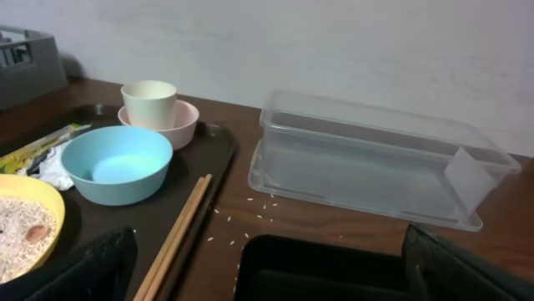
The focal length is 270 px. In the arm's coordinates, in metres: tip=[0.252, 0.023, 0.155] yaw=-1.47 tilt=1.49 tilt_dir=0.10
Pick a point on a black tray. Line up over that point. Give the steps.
Black tray: pixel (204, 157)
Spot straight below the gripper: below the picture
Error right in the picture ≈ -0.080 m
Error up in the picture ≈ 0.293 m
Picture right, in the arm's axes = (cos(yaw), sin(yaw)) = (cos(-1.47), sin(-1.47)) = (0.101, -0.995)
Picture up, in the arm's axes = (-sin(yaw), cos(yaw)) = (0.995, 0.101)
Move = error right · picture right + error up · picture up = -0.080 · (0.101, -0.995) + 0.293 · (0.995, 0.101) = (0.283, 0.109) m
New position = tip + move = (0.252, 0.023) + (0.283, 0.109) = (0.535, 0.132) m
Distance to move = √(0.283² + 0.109²) = 0.303 m
Lined up before moving (within 0.02 m)? 0.303 ≥ 0.02, so no
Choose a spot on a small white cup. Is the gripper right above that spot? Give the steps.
Small white cup: pixel (142, 103)
Spot straight below the gripper: below the picture
Error right in the picture ≈ -0.162 m
Error up in the picture ≈ 0.282 m
Picture right, in the arm's axes = (cos(yaw), sin(yaw)) = (cos(-1.47), sin(-1.47)) = (0.101, -0.995)
Picture up, in the arm's axes = (-sin(yaw), cos(yaw)) = (0.995, 0.101)
Move = error right · picture right + error up · picture up = -0.162 · (0.101, -0.995) + 0.282 · (0.995, 0.101) = (0.264, 0.190) m
New position = tip + move = (0.252, 0.023) + (0.264, 0.190) = (0.516, 0.213) m
Distance to move = √(0.264² + 0.190²) = 0.325 m
Lined up (within 0.02 m)? 0.325 ≥ 0.02, so no
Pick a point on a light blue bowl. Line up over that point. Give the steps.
Light blue bowl: pixel (115, 159)
Spot straight below the gripper: below the picture
Error right in the picture ≈ -0.188 m
Error up in the picture ≈ 0.238 m
Picture right, in the arm's axes = (cos(yaw), sin(yaw)) = (cos(-1.47), sin(-1.47)) = (0.101, -0.995)
Picture up, in the arm's axes = (-sin(yaw), cos(yaw)) = (0.995, 0.101)
Move = error right · picture right + error up · picture up = -0.188 · (0.101, -0.995) + 0.238 · (0.995, 0.101) = (0.218, 0.211) m
New position = tip + move = (0.252, 0.023) + (0.218, 0.211) = (0.470, 0.234) m
Distance to move = √(0.218² + 0.211²) = 0.303 m
Lined up before moving (within 0.02 m)? 0.303 ≥ 0.02, so no
